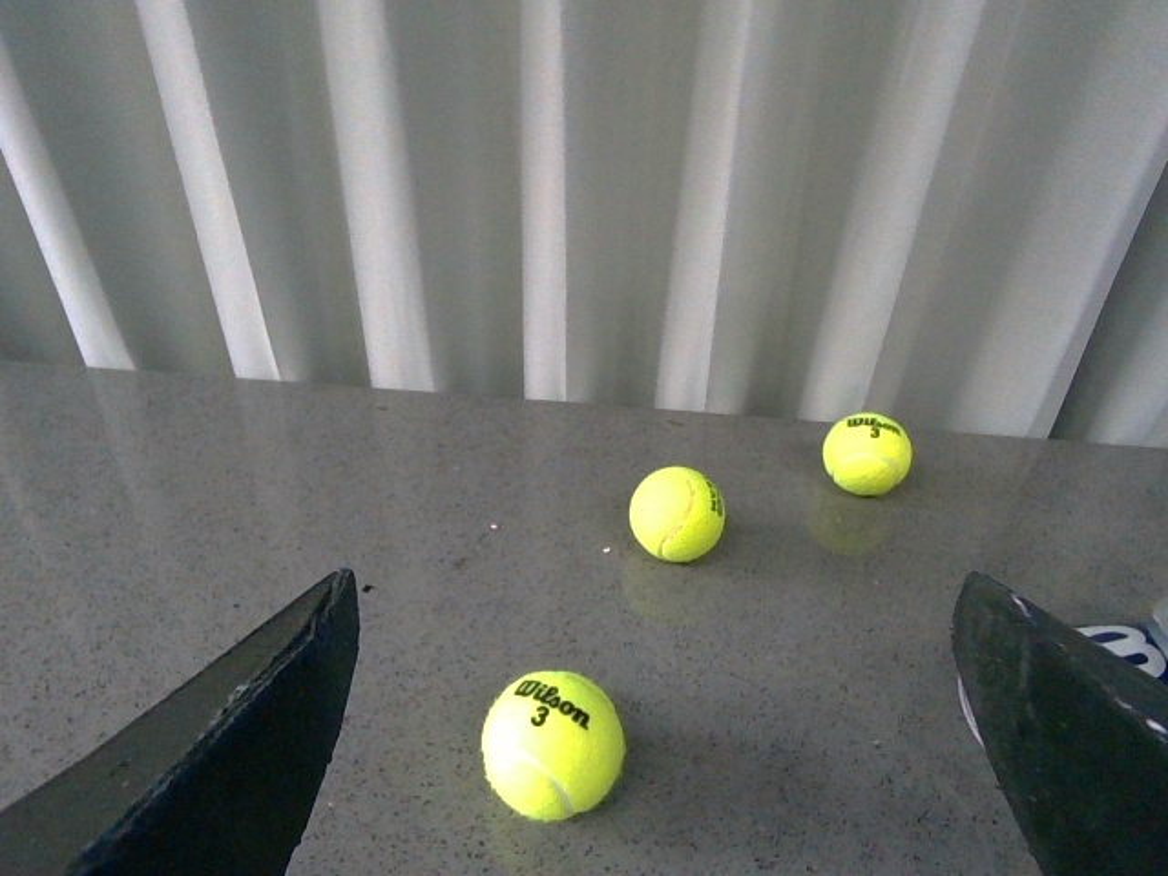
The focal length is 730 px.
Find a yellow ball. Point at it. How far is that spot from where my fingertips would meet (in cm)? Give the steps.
Where the fingertips would meet: pixel (647, 602), depth: about 10.2 cm
Yellow ball: pixel (553, 738), depth: about 32.2 cm
Ahead = object depth - fingertip depth = 32.2 - 10.2 = 22.0 cm
Right of the fingertips: about -2.2 cm
Down from the fingertips: about 10.7 cm
Total distance = sqrt(ahead^2 + right^2 + down^2) = sqrt(22.0^2 + (-2.2)^2 + 10.7^2) = 24.6 cm
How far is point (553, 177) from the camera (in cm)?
60.9
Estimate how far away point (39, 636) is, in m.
0.435
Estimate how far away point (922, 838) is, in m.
0.352
